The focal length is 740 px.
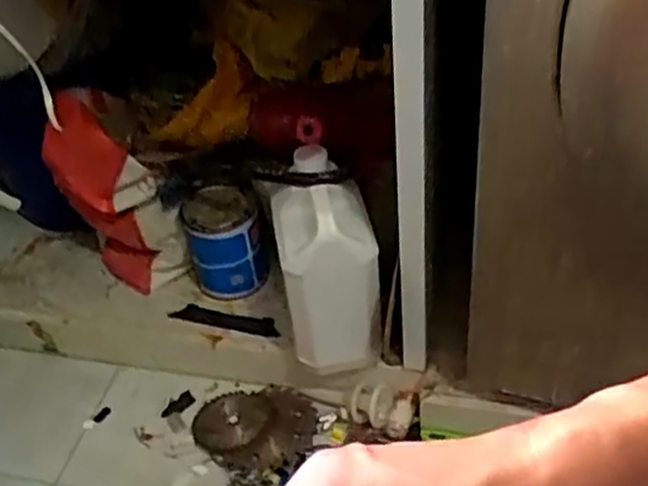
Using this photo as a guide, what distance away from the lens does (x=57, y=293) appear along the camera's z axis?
105.1 centimetres

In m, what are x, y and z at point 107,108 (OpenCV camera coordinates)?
(-0.294, -0.182, 1.004)

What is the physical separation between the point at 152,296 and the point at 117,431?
0.18m

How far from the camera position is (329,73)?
0.96 meters

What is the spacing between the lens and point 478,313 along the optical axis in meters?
0.73

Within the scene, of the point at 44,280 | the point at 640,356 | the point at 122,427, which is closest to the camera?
the point at 640,356

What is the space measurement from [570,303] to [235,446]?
0.43 metres

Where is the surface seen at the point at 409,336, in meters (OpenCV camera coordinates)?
(0.098, 0.108, 0.854)

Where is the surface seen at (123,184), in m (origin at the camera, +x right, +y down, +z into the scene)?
(-0.255, -0.074, 0.939)

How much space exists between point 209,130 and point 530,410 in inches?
21.63

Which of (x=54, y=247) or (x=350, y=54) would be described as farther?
(x=54, y=247)

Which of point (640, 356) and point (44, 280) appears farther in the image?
point (44, 280)

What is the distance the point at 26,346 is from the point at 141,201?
28.9cm

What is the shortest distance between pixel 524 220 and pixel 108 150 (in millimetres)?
547

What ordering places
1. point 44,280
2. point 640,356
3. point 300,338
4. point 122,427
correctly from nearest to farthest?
1. point 640,356
2. point 300,338
3. point 122,427
4. point 44,280

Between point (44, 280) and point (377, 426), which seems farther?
point (44, 280)

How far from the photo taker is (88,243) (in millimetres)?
1123

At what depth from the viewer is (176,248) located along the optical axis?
98.6cm

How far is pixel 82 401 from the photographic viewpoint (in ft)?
3.17

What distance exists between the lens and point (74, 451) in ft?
3.04

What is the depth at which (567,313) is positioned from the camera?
0.68 meters

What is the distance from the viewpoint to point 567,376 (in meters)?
0.75

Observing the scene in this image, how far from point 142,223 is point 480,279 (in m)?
0.49
